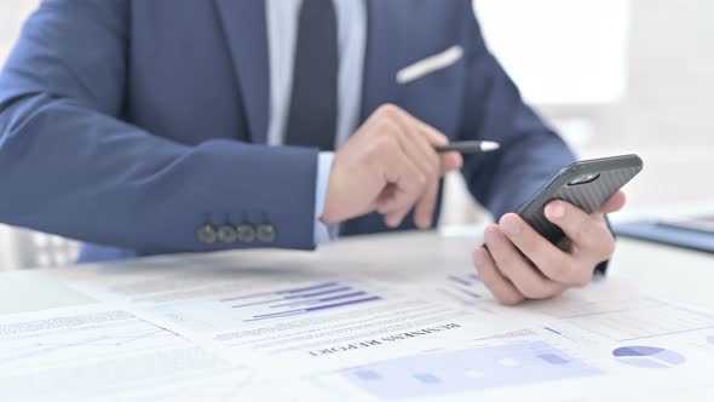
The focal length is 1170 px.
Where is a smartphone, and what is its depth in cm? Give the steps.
Pixel: (580, 189)
Opposite edges: (525, 220), (638, 156)
Size in pixels = √((638 − 525)² + (220 − 156)²) = 130 px
Real size ≈ 11.2 cm
Distance from the camera = focal length × real size / size in pixels = 1170 × 11.2 / 130 = 100.8 cm
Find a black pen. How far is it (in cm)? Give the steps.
Pixel: (468, 147)
Opposite edges: (435, 149), (500, 145)
Size in pixels = √((500 − 435)² + (149 − 145)²) = 65 px
Real size ≈ 6.6 cm
Distance from the camera = focal length × real size / size in pixels = 1170 × 6.6 / 65 = 118.8 cm
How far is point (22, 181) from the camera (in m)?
1.17
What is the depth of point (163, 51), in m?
1.35
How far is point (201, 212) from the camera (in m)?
1.17
